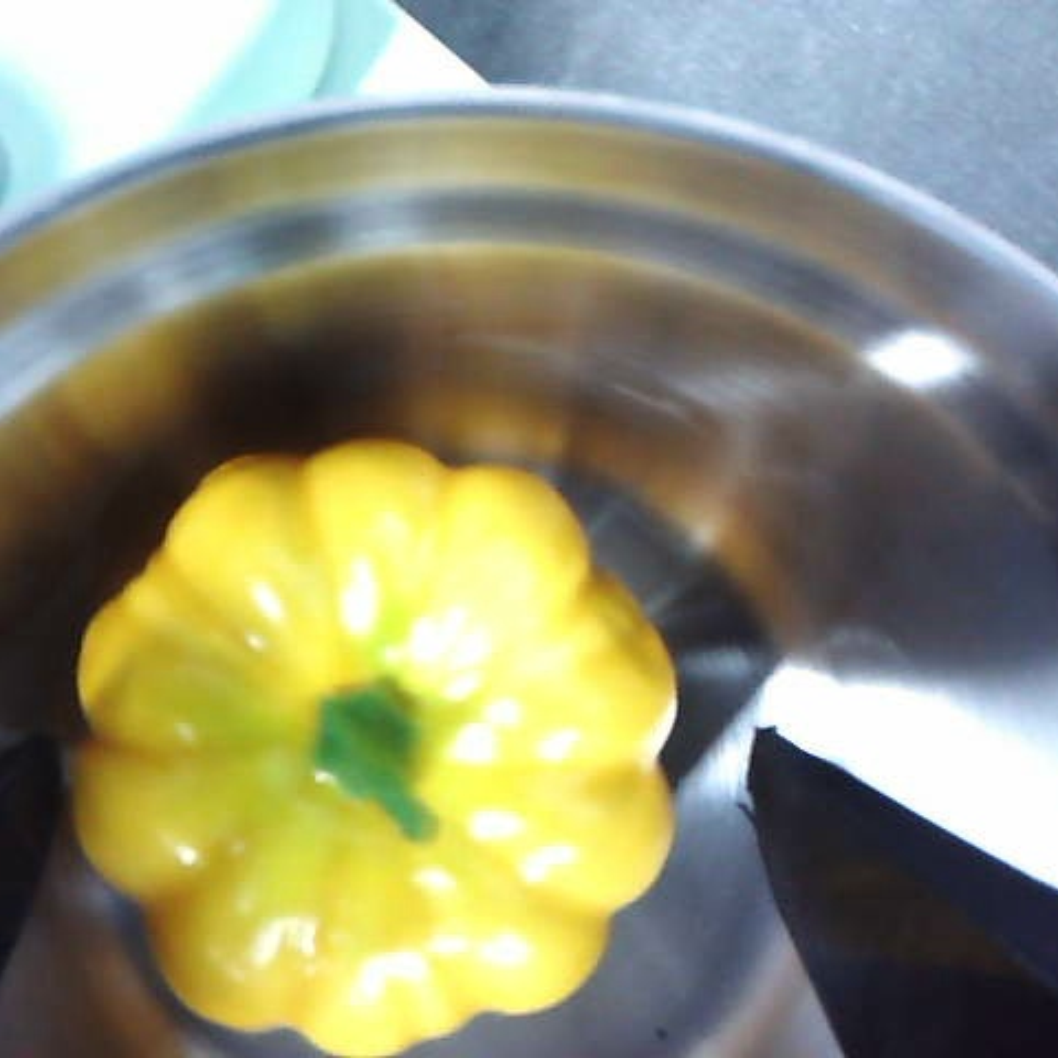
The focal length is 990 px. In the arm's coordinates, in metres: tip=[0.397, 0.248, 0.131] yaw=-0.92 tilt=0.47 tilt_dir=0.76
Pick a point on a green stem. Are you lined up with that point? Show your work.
Green stem: pixel (369, 737)
Spot straight below the gripper: (411, 764)
Offset right in the picture ≈ -0.004 m
Offset up in the picture ≈ 0.005 m
Picture right, in the arm's axes = (cos(yaw), sin(yaw)) = (cos(-0.92), sin(-0.92)) = (0.606, -0.796)
Picture up, in the arm's axes = (-sin(yaw), cos(yaw)) = (0.796, 0.606)
Move = offset right × picture right + offset up × picture up = -0.004 × (0.606, -0.796) + 0.005 × (0.796, 0.606) = (0.002, 0.006) m
Target = tip + move = (0.397, 0.248) + (0.002, 0.006) = (0.399, 0.254) m
Length of the move = √(0.002² + 0.006²) = 0.006 m
Lined up (within 0.02 m)? 0.006 < 0.02, so yes
